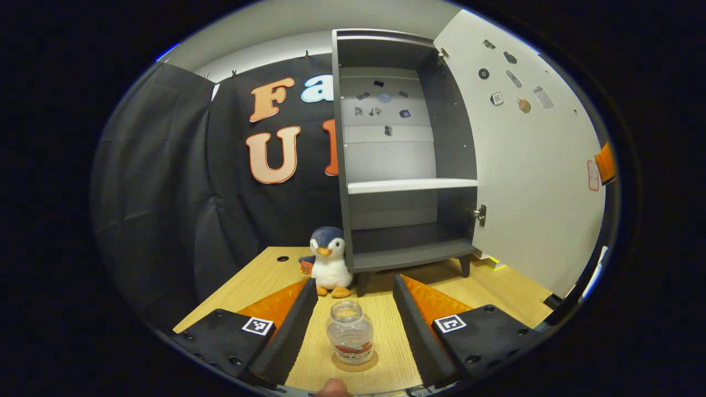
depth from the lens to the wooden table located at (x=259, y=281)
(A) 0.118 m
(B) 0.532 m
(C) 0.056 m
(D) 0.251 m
(B)
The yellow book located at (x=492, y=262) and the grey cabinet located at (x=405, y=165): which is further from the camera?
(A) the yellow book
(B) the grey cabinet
(B)
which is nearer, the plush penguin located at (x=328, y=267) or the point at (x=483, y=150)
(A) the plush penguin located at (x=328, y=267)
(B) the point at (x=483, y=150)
(B)
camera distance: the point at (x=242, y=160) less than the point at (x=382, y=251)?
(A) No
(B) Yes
(A)
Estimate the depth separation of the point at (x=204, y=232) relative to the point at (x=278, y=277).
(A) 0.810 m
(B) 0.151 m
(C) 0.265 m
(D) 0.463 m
(B)
